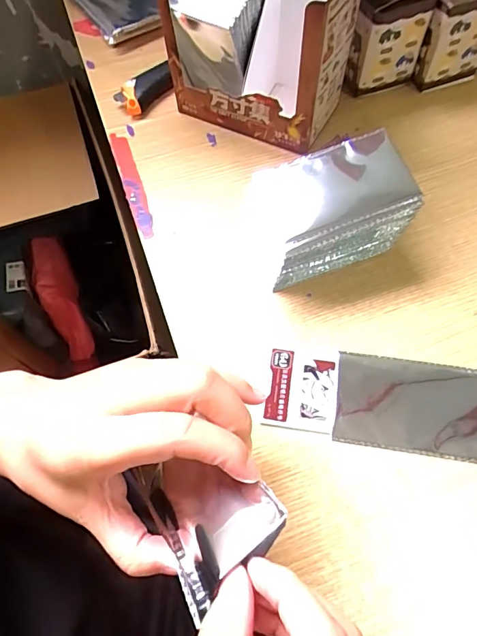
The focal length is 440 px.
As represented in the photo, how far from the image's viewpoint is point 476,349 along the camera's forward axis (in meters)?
0.361

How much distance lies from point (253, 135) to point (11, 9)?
2.322 ft

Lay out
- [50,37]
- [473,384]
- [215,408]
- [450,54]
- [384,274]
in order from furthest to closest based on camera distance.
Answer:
[50,37] → [450,54] → [384,274] → [473,384] → [215,408]

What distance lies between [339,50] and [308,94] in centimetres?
4.7

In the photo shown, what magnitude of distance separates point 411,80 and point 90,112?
2.061ft

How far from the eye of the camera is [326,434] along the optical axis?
1.099ft

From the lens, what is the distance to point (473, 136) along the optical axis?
46.5cm

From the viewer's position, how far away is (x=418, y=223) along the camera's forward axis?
16.28 inches

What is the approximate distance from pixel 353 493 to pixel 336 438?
0.131 ft

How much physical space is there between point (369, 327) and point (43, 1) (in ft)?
2.985

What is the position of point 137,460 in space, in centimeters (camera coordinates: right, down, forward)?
(-4.7, 6.6, 20.4)

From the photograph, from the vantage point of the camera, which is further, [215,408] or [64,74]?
[64,74]

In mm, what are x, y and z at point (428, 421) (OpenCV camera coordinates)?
(145, 80, 337)

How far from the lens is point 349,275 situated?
0.397m

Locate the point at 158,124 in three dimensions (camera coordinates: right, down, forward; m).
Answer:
(-0.089, -0.215, 0.489)

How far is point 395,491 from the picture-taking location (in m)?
0.316

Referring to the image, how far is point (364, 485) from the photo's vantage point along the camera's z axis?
31.9cm

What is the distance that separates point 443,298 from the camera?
1.257ft

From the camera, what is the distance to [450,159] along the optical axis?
1.488ft

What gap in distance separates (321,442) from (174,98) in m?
0.408

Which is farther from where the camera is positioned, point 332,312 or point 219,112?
point 219,112

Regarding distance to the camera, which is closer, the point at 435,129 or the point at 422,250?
the point at 422,250

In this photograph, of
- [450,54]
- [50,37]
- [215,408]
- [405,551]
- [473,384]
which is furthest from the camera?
[50,37]
